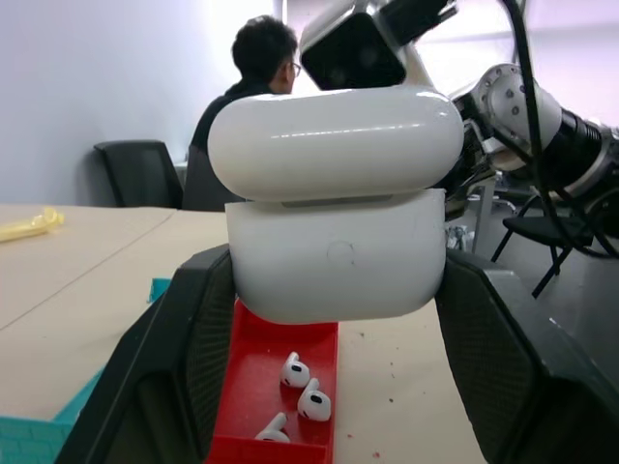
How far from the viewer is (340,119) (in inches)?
3.00

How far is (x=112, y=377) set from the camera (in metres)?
0.061

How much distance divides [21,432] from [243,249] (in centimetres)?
17.7

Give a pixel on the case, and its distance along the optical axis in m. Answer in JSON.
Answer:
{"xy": [338, 218], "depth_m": 0.084}

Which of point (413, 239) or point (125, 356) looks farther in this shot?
point (413, 239)

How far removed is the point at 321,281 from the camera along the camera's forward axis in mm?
85

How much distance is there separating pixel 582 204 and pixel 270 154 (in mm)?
295

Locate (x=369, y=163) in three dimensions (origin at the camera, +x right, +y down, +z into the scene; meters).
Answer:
(0.012, -0.014, 0.076)

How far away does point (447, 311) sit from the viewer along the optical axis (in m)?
0.090

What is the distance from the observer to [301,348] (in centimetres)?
29.7

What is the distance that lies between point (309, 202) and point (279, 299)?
23mm

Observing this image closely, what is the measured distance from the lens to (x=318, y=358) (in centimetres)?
28.6

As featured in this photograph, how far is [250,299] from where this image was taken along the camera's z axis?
91 millimetres

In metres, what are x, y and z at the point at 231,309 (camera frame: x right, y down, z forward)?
(-0.018, 0.018, 0.091)

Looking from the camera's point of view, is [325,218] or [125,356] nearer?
[125,356]

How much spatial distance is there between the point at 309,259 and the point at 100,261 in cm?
47.4

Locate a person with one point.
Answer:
(256,67)

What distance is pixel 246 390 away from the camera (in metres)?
0.254

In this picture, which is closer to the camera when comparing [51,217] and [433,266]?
[433,266]
